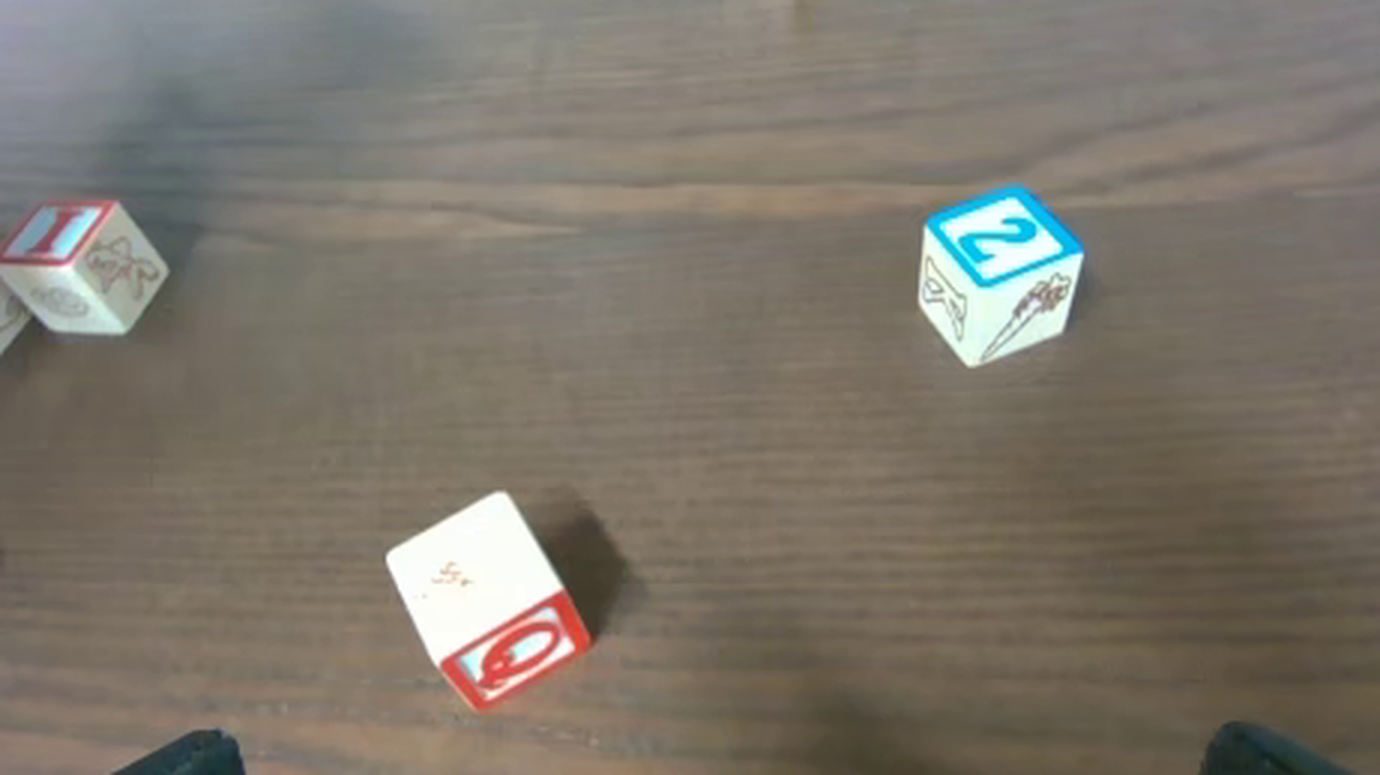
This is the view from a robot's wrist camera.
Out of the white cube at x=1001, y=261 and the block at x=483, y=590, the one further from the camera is the white cube.
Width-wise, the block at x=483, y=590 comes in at 3 centimetres.
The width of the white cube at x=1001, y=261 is 4 centimetres.
